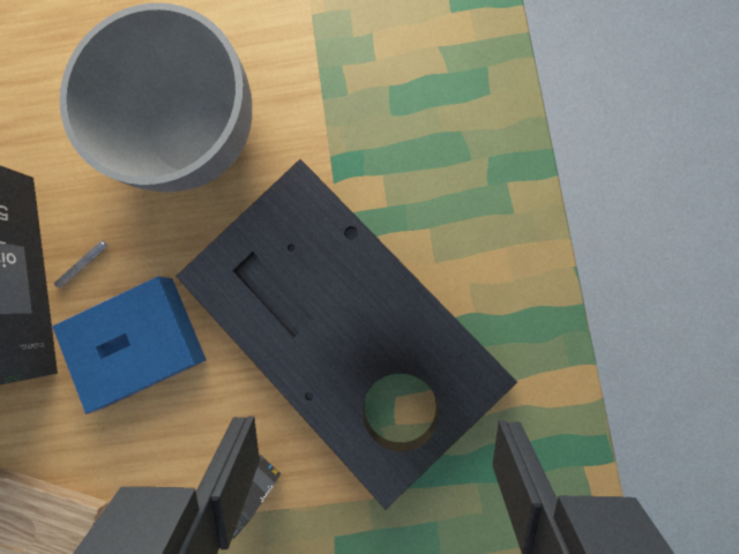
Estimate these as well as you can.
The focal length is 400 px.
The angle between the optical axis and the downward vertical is 5 deg.
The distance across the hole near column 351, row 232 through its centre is 0.8 centimetres.
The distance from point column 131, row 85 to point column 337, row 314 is 19.7 centimetres.
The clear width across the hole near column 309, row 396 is 0.5 centimetres.
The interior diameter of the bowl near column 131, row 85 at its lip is 9.5 centimetres.
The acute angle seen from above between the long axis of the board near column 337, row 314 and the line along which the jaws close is 46 deg.
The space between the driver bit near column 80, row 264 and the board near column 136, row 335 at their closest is 2.5 centimetres.
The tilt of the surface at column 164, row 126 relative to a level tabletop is 0 deg.
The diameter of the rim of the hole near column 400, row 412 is 4.4 centimetres.
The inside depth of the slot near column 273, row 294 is 0.7 centimetres.
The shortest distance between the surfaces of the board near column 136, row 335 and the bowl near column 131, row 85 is 5.1 centimetres.
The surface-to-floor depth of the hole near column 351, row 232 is 0.7 centimetres.
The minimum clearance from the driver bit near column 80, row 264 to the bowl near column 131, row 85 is 5.0 centimetres.
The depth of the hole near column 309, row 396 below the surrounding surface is 0.4 centimetres.
